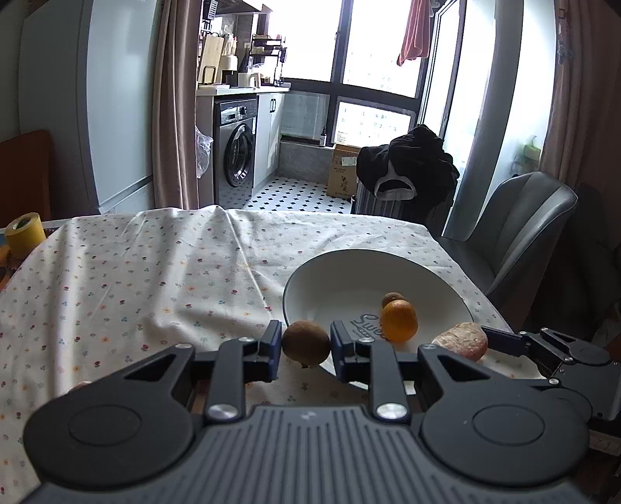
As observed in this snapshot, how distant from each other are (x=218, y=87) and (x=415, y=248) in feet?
4.641

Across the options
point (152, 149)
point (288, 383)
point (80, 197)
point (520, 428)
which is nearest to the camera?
point (520, 428)

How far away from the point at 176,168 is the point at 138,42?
56.8 cm

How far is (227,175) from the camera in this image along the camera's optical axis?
1.690 meters

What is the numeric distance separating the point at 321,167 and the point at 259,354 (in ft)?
8.827

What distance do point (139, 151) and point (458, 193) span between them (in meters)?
1.359

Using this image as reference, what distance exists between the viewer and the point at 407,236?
492 millimetres

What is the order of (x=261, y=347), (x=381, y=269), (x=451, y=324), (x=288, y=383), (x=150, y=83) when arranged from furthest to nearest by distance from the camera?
(x=150, y=83) → (x=381, y=269) → (x=451, y=324) → (x=288, y=383) → (x=261, y=347)

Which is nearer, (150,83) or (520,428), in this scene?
(520,428)

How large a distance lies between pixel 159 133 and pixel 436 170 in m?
1.127

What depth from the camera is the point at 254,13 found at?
179.8 cm

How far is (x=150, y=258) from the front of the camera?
0.352 m

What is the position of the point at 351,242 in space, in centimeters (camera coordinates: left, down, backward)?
(-6.8, -2.6, -45.1)

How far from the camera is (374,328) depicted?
0.969 ft

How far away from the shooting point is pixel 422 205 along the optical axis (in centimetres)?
112.5

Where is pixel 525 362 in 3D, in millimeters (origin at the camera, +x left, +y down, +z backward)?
(-266, 127, -260)

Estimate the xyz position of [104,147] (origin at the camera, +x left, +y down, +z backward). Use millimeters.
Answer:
(670, -368, -726)

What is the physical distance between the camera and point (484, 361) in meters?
0.269

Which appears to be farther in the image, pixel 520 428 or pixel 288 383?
pixel 288 383

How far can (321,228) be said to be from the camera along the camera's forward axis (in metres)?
0.477

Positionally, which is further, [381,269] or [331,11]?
[331,11]

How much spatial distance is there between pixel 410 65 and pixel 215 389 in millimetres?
2827

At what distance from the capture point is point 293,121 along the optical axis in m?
2.593
